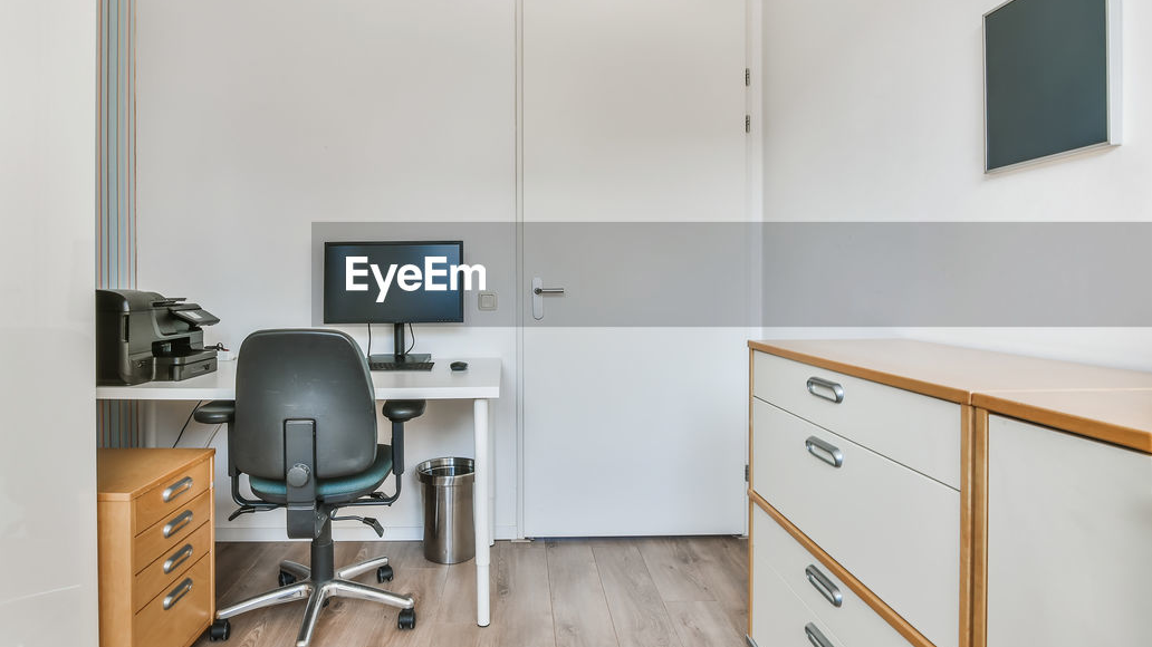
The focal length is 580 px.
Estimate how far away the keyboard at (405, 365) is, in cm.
240.6
